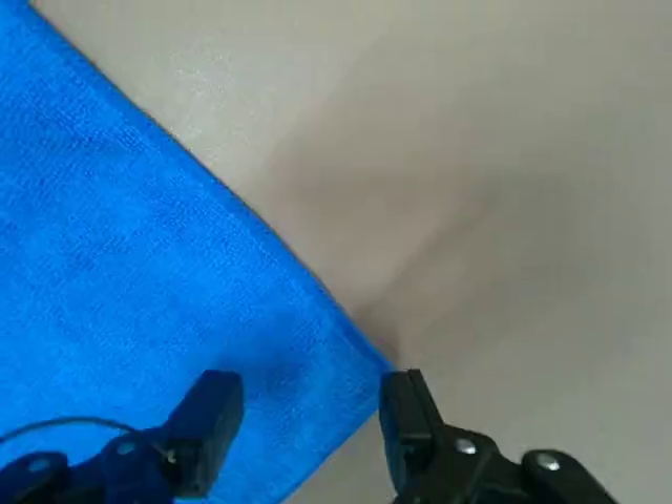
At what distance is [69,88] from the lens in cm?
14.0

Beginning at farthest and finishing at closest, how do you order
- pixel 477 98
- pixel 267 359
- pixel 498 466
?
1. pixel 267 359
2. pixel 477 98
3. pixel 498 466

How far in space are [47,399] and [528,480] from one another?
0.598 ft

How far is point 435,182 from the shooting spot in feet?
0.502

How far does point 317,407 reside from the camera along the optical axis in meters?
0.172

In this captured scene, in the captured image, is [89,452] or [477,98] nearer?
[477,98]

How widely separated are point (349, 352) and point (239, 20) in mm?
129

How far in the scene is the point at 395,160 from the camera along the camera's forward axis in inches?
5.93

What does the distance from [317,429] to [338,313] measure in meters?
0.055

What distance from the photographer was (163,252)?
0.508ft

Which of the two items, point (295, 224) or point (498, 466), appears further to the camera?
point (295, 224)

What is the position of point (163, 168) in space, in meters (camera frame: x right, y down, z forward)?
(-0.064, -0.032, 0.148)

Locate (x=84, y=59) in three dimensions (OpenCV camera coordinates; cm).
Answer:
(-8.8, -6.8, 13.9)

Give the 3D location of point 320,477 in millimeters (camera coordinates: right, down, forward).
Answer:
(-8, 100, 183)

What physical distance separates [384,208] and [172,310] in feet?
0.303

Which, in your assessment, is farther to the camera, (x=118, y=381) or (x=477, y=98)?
(x=118, y=381)

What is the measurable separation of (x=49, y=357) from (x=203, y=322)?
2.57 inches

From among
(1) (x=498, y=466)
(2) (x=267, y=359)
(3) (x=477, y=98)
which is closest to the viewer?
(1) (x=498, y=466)

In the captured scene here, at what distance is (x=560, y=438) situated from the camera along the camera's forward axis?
18.1cm

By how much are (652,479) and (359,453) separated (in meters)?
0.138

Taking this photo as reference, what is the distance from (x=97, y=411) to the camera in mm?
170

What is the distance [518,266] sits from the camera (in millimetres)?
162

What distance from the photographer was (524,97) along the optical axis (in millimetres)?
146
